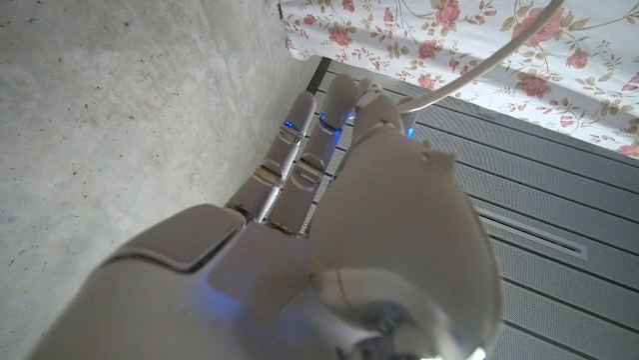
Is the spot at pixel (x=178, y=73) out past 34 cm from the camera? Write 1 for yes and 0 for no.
1

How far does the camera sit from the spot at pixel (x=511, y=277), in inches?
48.4 in.

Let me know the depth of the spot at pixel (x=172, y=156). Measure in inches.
28.3 in.

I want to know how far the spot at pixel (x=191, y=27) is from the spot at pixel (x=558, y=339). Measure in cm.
199.6 cm.

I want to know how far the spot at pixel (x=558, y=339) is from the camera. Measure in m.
1.123 m.

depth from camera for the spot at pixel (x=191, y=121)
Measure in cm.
74.7 cm.

